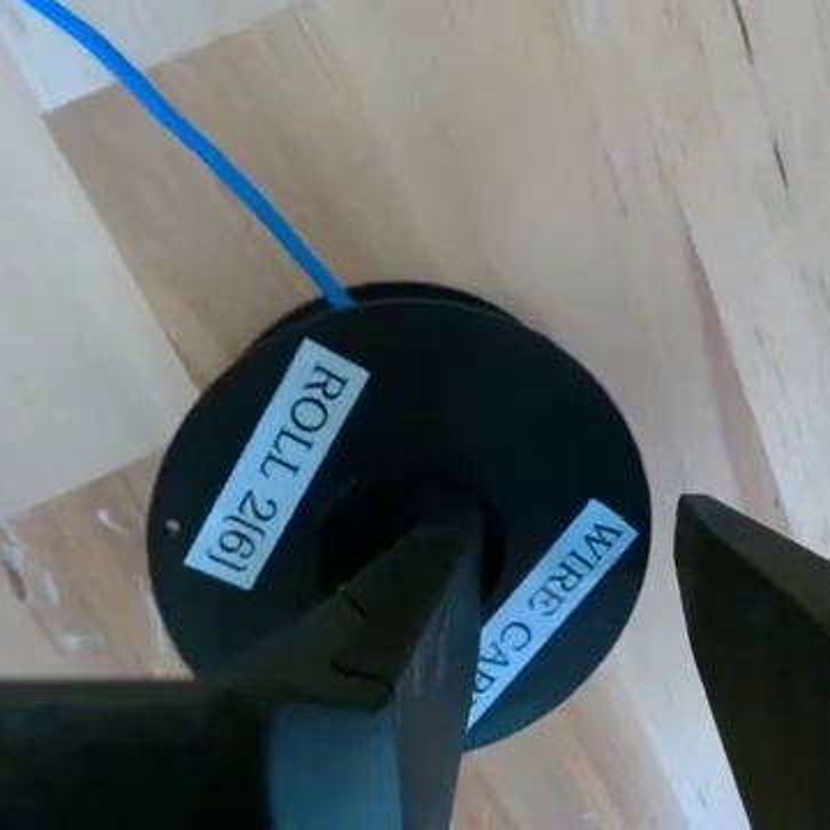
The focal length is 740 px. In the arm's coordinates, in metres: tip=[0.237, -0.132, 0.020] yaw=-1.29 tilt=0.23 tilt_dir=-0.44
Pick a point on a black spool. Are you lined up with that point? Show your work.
Black spool: at (400, 508)
Going straight down, the gripper lands at: (583, 533)
Gap right in the image ≈ -0.026 m
Gap up in the image ≈ 0.006 m
Image right, in the arm's axes = (cos(yaw), sin(yaw)) = (cos(-1.29), sin(-1.29)) = (0.277, -0.961)
Image up, in the arm's axes = (-sin(yaw), cos(yaw)) = (0.961, 0.277)
Move = gap right * image right + gap up * image up = -0.026 * (0.277, -0.961) + 0.006 * (0.961, 0.277) = (-0.001, 0.027) m
New position = tip + move = (0.237, -0.132) + (-0.001, 0.027) = (0.236, -0.105) m
Distance to move = sqrt((-0.001)^2 + 0.027^2) = 0.027 m
Lined up (within 0.02 m)? 0.027 >= 0.02, so no
